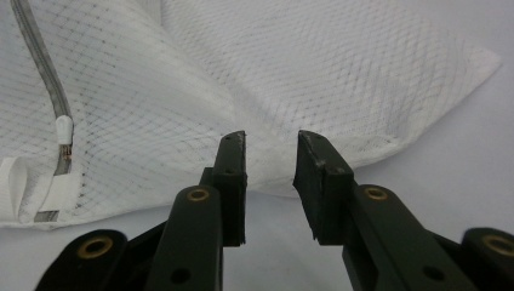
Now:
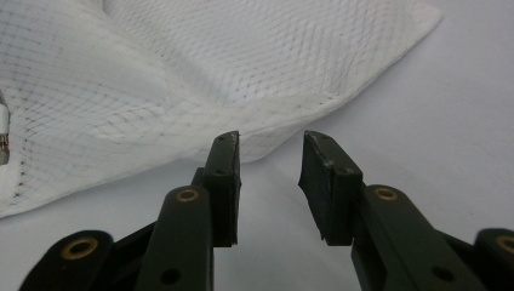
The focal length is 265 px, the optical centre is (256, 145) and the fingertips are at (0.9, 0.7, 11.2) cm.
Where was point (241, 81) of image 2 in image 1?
[297, 112]
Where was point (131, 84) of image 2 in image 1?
[193, 108]
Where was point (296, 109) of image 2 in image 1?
[357, 151]
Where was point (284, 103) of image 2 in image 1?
[343, 142]
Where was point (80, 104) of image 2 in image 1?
[143, 124]
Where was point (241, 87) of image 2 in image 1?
[297, 119]
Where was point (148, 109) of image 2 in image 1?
[213, 138]
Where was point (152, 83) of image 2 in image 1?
[214, 109]
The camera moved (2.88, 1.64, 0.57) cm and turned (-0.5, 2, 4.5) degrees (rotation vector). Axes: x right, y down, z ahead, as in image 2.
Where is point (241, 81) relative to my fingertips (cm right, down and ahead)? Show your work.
Match in image 1: (297, 112)
Lens distortion: small
Without the rotation = (297, 112) rotated by (0.5, -2, -4.5) degrees = (285, 107)
Parallax in x = 285 − 241 = 44 px
Pixels from centre = 285 − 256 = 29 px
Depth = (focal length × move right − pixels from centre × move ahead) ÷ parallax = (265 × 2.88 − 29 × 0.57) ÷ 44 = (763.2 − 16.53) ÷ 44 = 746.67 ÷ 44 = 17.0 cm
Right of the camera = (x − centre x) × depth ÷ focal length = (241 − 256) × 17.0 ÷ 265 = -1.0 cm
Down from the camera = (y − centre y) × depth ÷ focal length = (81 − 145) × 17.0 ÷ 265 = -4.1 cm
Offset = (right, down, depth) − fingertips = (-1.0, -4.1, 17.0) − (0.9, 0.7, 11.2) = (-1.9, -4.8, 5.8) cm
Between the fingers? no
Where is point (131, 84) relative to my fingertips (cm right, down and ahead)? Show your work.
Match in image 1: (193, 108)
Lens distortion: small
Without the rotation = (193, 108) rotated by (0.5, -2, -4.5) degrees = (180, 111)
Parallax in x = 180 − 131 = 49 px
Pixels from centre = 180 − 256 = -76 px
Depth = (focal length × move right − pixels from centre × move ahead) ÷ parallax = (265 × 2.88 − (-76) × 0.57) ÷ 49 = (763.2 − (-43.32)) ÷ 49 = 806.52 ÷ 49 = 16.5 cm
Right of the camera = (x − centre x) × depth ÷ focal length = (131 − 256) × 16.5 ÷ 265 = -7.8 cm
Down from the camera = (y − centre y) × depth ÷ focal length = (84 − 145) × 16.5 ÷ 265 = -3.8 cm
Offset = (right, down, depth) − fingertips = (-7.8, -3.8, 16.5) − (0.9, 0.7, 11.2) = (-8.7, -4.5, 5.3) cm
Between the fingers? no
